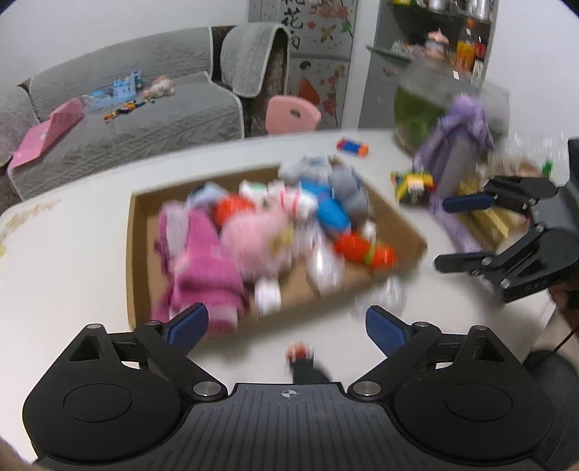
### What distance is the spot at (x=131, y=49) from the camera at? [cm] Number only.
101.6

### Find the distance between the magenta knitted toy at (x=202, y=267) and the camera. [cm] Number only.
22.0

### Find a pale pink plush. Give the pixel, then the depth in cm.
(x=253, y=239), 24.2 cm

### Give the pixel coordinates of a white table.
(x=72, y=261)

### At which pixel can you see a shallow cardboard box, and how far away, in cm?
(x=139, y=232), 30.1 cm

